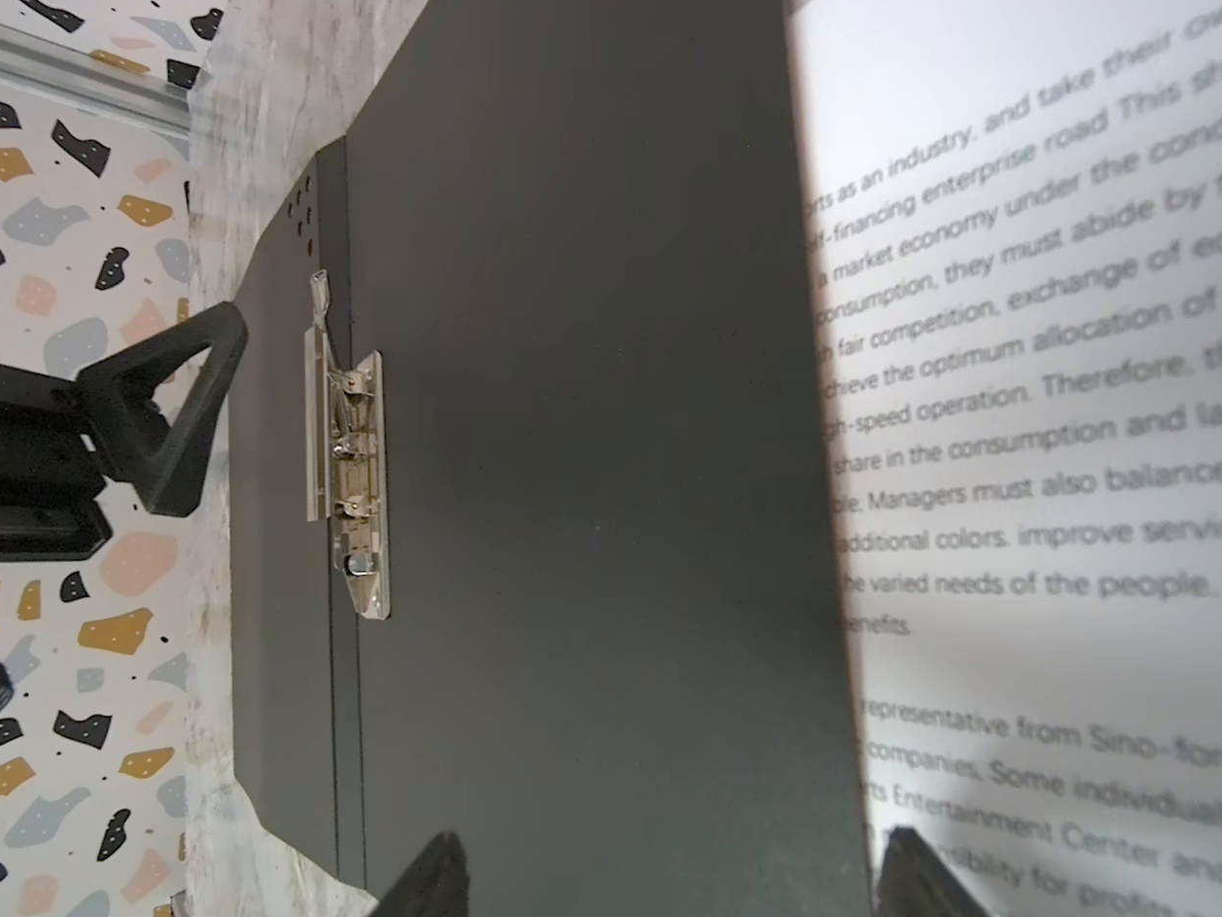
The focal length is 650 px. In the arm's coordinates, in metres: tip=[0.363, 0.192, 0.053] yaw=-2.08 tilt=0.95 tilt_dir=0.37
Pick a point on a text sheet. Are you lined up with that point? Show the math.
Text sheet: at (1220, 418)
Going straight down, the gripper lands at: (804, 802)
Error right in the image ~ 0.061 m
Error up in the image ~ 0.057 m
Image right, in the arm's axes = (cos(yaw), sin(yaw)) = (cos(-2.08), sin(-2.08)) = (-0.487, -0.873)
Image up, in the arm's axes = (-sin(yaw), cos(yaw)) = (0.873, -0.487)
Move = error right * image right + error up * image up = 0.061 * (-0.487, -0.873) + 0.057 * (0.873, -0.487) = (0.020, -0.081) m
Goal = tip + move = (0.363, 0.192) + (0.020, -0.081) = (0.383, 0.111) m
Length of the move = sqrt(0.020**2 + (-0.081)**2) = 0.083 m
Lined up (within 0.02 m)? 0.083 >= 0.02, so no
